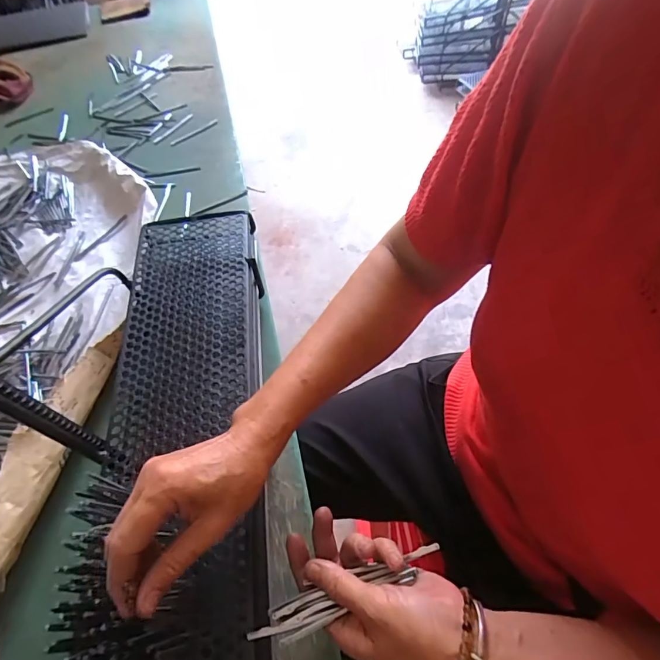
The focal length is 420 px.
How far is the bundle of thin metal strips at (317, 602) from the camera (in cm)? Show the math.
Opposite edges: (248, 641), (439, 546)
Physical size: about 15.6 cm
Apparent size = sqrt((439 - 248)^2 + (641 - 546)^2) = 213 px
Distance = focal length * physical size / apparent size = 420 * 15.6 / 213 = 30.8 cm
